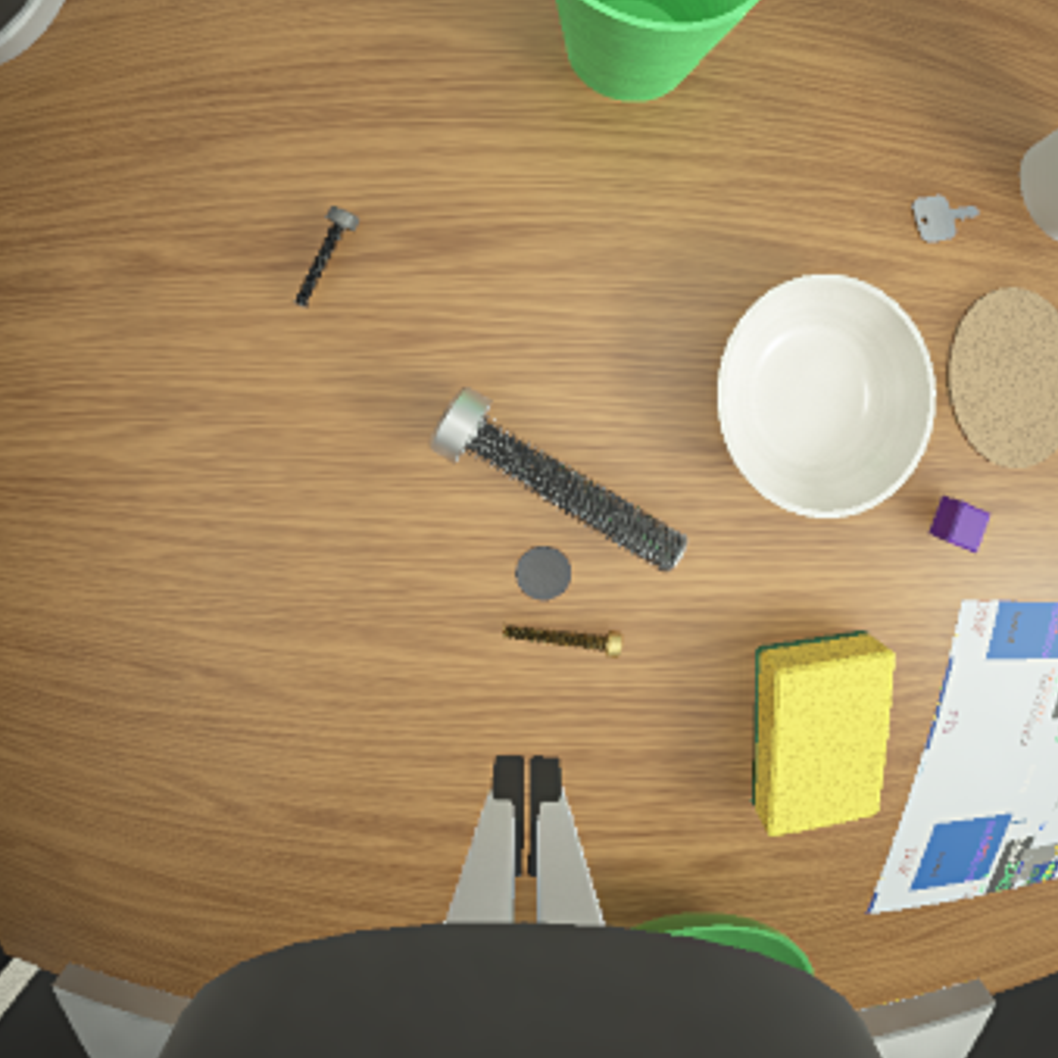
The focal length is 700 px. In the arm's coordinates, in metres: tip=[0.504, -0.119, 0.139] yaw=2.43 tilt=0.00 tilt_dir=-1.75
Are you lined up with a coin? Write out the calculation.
Coin: pixel (544, 572)
Going straight down, the gripper lands at: (531, 573)
Gap right in the picture: about 0.006 m
Gap up in the picture: about 0.001 m
Picture right, in the arm's axes = (cos(yaw), sin(yaw)) = (cos(2.43), sin(2.43)) = (-0.757, 0.653)
Picture up, in the arm's axes = (-sin(yaw), cos(yaw)) = (-0.653, -0.757)
Move = gap right * picture right + gap up * picture up = 0.006 * (-0.757, 0.653) + 0.001 * (-0.653, -0.757) = (-0.005, 0.003) m
Goal = tip + move = (0.504, -0.119) + (-0.005, 0.003) = (0.499, -0.116) m
Distance to move = sqrt((-0.005)^2 + 0.003^2) = 0.006 m
Lined up (within 0.02 m)? 0.006 < 0.02, so yes
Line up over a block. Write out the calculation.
Block: pixel (959, 522)
Going straight down, the gripper lands at: (531, 573)
Gap right in the picture: about 0.204 m
Gap up in the picture: about 0.029 m
Picture right, in the arm's axes = (cos(yaw), sin(yaw)) = (cos(2.43), sin(2.43)) = (-0.757, 0.653)
Picture up, in the arm's axes = (-sin(yaw), cos(yaw)) = (-0.653, -0.757)
Move = gap right * picture right + gap up * picture up = 0.204 * (-0.757, 0.653) + 0.029 * (-0.653, -0.757) = (-0.173, 0.111) m
Goal = tip + move = (0.504, -0.119) + (-0.173, 0.111) = (0.331, -0.008) m
Distance to move = sqrt((-0.173)^2 + 0.111^2) = 0.206 m
Lined up already (within 0.02 m)? 0.206 >= 0.02, so no
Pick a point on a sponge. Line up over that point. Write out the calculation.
Sponge: pixel (819, 731)
Going straight down, the gripper lands at: (531, 573)
Gap right in the picture: about 0.134 m
Gap up in the picture: about -0.068 m
Picture right, in the arm's axes = (cos(yaw), sin(yaw)) = (cos(2.43), sin(2.43)) = (-0.757, 0.653)
Picture up, in the arm's axes = (-sin(yaw), cos(yaw)) = (-0.653, -0.757)
Move = gap right * picture right + gap up * picture up = 0.134 * (-0.757, 0.653) + (-0.068) * (-0.653, -0.757) = (-0.057, 0.139) m
Goal = tip + move = (0.504, -0.119) + (-0.057, 0.139) = (0.447, 0.020) m
Distance to move = sqrt((-0.057)^2 + 0.139^2) = 0.150 m
Lined up already (within 0.02 m)? 0.150 >= 0.02, so no
